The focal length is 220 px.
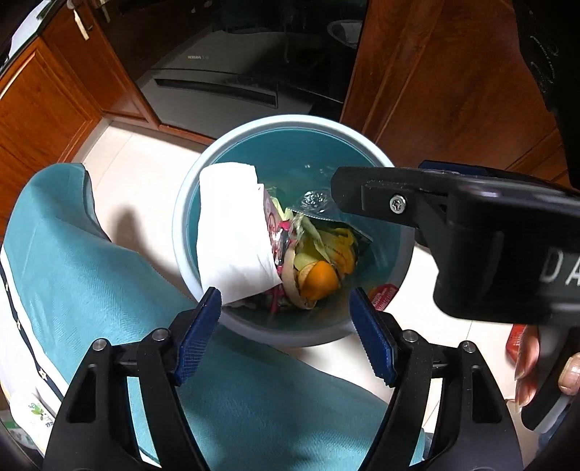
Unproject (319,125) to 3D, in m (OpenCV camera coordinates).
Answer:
(0.040, -0.122, 0.223)

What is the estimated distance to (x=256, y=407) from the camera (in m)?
0.112

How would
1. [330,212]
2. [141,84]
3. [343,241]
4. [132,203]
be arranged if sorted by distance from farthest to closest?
1. [132,203]
2. [141,84]
3. [330,212]
4. [343,241]

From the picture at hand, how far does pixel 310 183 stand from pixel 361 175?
0.785 ft

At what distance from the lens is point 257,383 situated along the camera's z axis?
0.142 metres

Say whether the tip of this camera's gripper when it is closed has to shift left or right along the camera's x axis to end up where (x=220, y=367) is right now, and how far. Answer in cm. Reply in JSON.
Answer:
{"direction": "left", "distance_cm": 4.7}

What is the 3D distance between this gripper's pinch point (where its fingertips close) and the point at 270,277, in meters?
0.068

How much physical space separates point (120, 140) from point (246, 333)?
3.564ft

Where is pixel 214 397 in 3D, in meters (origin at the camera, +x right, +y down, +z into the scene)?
(-0.044, 0.103, 0.109)

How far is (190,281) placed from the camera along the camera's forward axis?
0.581 feet

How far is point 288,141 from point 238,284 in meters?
0.173

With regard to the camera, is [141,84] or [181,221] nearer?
[181,221]

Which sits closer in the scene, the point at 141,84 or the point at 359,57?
the point at 359,57

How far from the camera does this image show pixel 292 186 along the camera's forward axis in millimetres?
321

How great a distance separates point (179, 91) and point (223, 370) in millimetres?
579

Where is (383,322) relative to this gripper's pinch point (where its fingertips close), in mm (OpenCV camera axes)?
(41, 1, -51)

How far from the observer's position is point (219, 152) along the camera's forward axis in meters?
0.221

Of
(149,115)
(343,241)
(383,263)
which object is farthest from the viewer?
(149,115)

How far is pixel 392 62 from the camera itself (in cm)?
19.0

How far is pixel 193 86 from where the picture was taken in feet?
1.287

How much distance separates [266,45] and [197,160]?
218 millimetres

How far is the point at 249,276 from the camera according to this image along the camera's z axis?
0.182 m

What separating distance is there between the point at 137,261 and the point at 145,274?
0.106 feet

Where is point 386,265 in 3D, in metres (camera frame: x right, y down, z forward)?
(0.104, 0.030, 0.208)

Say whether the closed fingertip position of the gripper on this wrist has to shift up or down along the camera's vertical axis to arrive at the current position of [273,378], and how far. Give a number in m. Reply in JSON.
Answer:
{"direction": "down", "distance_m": 0.085}

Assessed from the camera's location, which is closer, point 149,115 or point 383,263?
point 383,263

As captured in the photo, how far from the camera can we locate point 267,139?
24.0cm
